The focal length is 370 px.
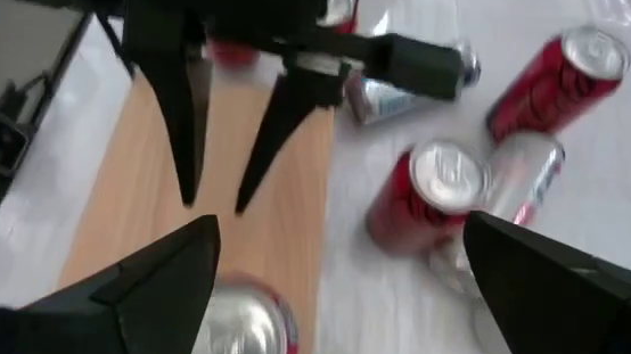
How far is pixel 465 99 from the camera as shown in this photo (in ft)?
1.39

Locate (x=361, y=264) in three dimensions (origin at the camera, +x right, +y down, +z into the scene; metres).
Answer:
(0.041, 0.079, 0.338)

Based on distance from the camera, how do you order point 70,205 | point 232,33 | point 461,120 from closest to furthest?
point 232,33, point 70,205, point 461,120

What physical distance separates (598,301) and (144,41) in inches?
5.76

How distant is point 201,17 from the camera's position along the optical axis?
0.13 m

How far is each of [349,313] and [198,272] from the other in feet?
0.84

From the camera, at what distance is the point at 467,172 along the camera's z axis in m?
0.24

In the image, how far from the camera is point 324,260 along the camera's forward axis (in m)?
0.34

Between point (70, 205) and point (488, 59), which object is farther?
point (488, 59)

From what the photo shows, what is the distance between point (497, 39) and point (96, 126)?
479 millimetres

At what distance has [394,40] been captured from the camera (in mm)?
147

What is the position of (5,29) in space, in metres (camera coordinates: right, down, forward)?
(-0.362, -0.173, 0.418)

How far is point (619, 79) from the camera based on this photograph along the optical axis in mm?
289

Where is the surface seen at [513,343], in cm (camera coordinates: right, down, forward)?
(4.6, 3.9, 8.7)

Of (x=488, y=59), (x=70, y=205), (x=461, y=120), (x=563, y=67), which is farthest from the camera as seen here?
(x=488, y=59)

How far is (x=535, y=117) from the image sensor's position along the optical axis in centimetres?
34.2

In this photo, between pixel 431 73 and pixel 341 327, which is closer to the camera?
pixel 431 73

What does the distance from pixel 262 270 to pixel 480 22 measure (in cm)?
41.8

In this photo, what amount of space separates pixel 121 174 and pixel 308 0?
24.8 cm

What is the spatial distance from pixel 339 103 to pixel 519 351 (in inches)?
4.22

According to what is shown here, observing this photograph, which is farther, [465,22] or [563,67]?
[465,22]

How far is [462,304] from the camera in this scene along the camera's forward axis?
1.081 feet

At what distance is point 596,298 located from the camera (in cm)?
6.6
